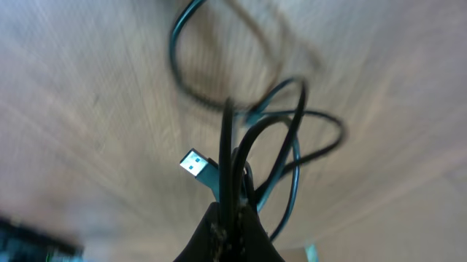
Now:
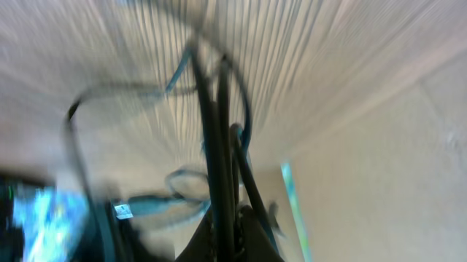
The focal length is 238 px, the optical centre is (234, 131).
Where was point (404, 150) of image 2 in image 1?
[442, 243]
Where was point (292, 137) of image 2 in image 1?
[319, 220]
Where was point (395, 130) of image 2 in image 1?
[428, 220]
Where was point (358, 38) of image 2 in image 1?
[379, 141]
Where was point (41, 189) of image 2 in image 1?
[69, 259]
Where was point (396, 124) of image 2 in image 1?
[427, 214]
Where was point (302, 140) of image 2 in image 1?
[328, 223]
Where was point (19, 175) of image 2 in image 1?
[58, 240]
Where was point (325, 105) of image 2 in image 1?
[352, 191]
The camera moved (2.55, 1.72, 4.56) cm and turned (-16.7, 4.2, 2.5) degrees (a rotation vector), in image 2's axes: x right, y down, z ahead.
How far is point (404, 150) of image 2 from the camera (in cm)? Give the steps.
Same point in image 1: (442, 243)
Lens distortion: small
With the camera's turn undone = (442, 243) rotated by (16.7, -4.2, -2.5) degrees = (401, 155)
Parallax in y = 155 - 150 = 5 px, too small to triangulate
Depth ≈ 46.1 cm
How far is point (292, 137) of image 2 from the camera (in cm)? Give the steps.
Same point in image 1: (319, 220)
Lens distortion: small
With the camera's turn undone = (319, 220) rotated by (16.7, -4.2, -2.5) degrees = (297, 143)
Parallax in y = 143 - 137 = 6 px, too small to triangulate
Depth ≈ 61.2 cm
